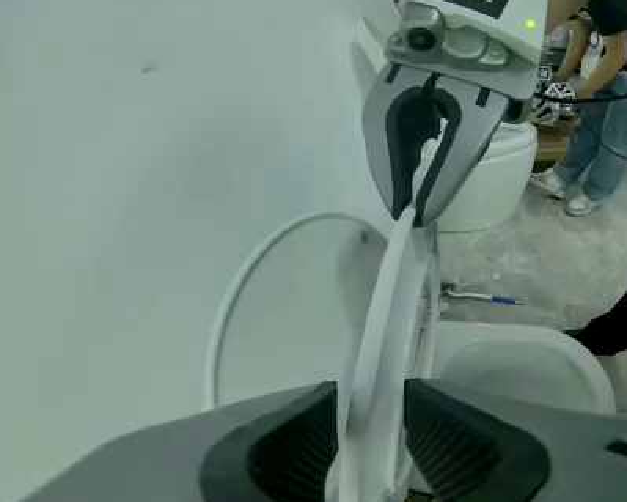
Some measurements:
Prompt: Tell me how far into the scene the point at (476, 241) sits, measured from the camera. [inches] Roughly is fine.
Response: 37 inches

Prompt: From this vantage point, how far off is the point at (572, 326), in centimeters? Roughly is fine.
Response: 51 centimeters

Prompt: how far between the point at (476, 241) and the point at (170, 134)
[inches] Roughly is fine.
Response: 45 inches

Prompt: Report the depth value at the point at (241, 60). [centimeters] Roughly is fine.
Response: 41 centimeters

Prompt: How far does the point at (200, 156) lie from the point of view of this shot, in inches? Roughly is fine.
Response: 14 inches

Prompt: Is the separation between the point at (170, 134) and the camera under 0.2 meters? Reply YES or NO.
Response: NO

